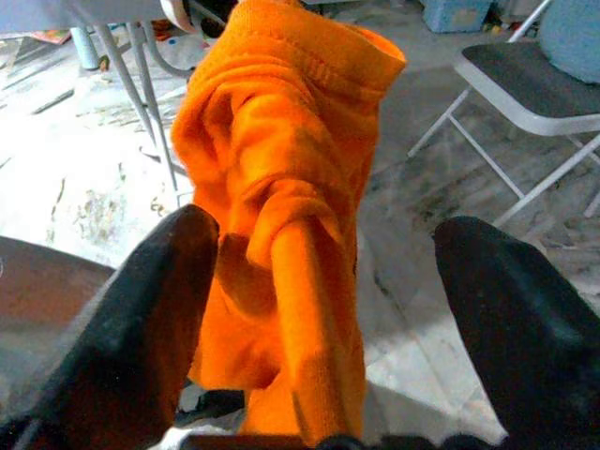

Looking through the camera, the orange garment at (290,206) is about 8.5 cm away.
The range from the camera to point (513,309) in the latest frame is 6.6 cm.
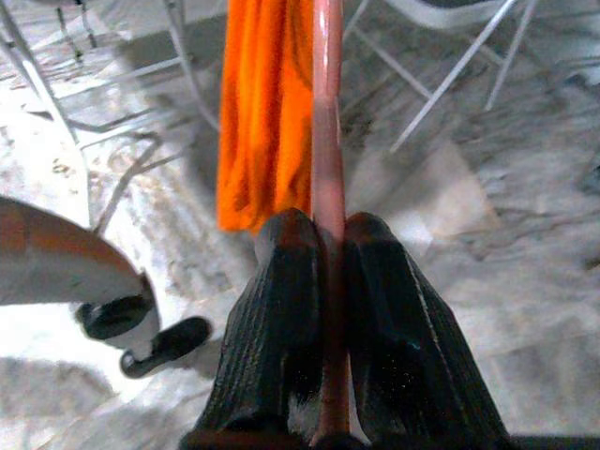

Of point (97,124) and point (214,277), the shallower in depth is point (214,277).
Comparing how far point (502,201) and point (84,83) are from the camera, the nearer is point (502,201).
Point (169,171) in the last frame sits 105.4 cm from the camera.
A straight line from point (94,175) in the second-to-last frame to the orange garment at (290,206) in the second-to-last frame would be 131.9 cm long.
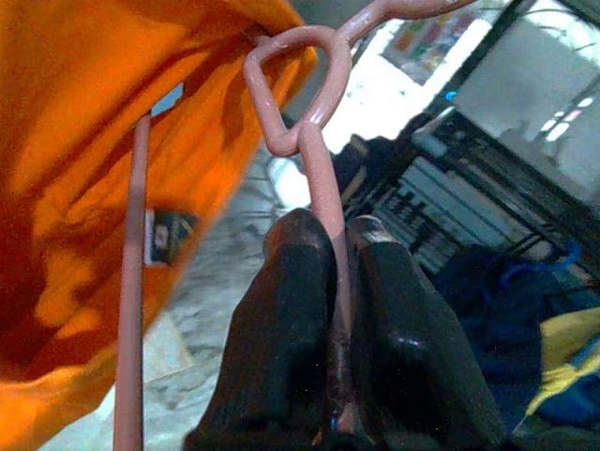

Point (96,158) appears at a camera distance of 17.3 cm.
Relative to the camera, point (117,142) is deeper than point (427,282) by 11.0 cm.
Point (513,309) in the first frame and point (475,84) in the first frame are 98.5 cm apart.
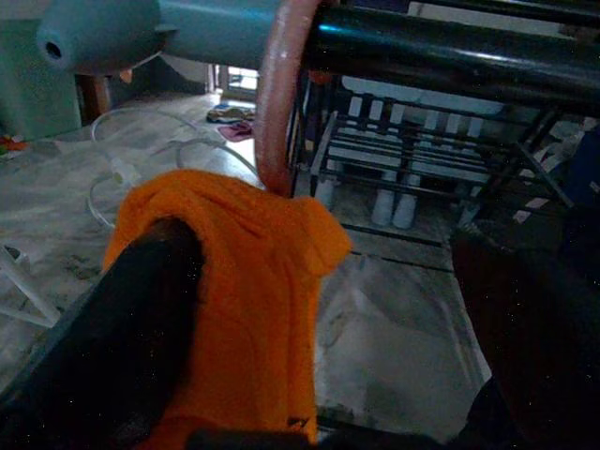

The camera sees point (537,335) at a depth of 6.6 cm.
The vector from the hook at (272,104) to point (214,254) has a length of 4.3 cm.
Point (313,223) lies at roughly 10.7 cm from the camera.
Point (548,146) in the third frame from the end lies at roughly 112.6 cm from the camera.
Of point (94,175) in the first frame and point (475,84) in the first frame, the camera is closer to point (475,84) in the first frame.
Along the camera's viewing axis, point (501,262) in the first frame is 7.1 cm out.
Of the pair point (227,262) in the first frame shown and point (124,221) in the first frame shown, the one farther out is point (124,221) in the first frame shown.
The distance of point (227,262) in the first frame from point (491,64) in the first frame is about 103.1 cm.
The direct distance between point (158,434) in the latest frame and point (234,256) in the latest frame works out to 3.6 cm.
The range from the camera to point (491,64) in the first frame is 91.7 cm.
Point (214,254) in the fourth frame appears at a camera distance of 7.6 cm.
